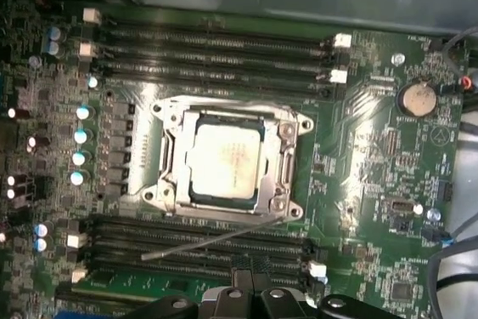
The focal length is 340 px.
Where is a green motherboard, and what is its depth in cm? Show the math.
Pixel: (377, 94)
Endpoints: (7, 168), (449, 205)
Size in the image = sqrt((449 - 7)**2 + (205 - 168)**2) = 444 px
True size ~ 29.0 cm
Distance = focal length * true size / size in the image = 340 * 29.0 / 444 = 22.2 cm
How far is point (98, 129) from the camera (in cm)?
21.8
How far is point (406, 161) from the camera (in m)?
0.21
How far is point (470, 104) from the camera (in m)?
0.22
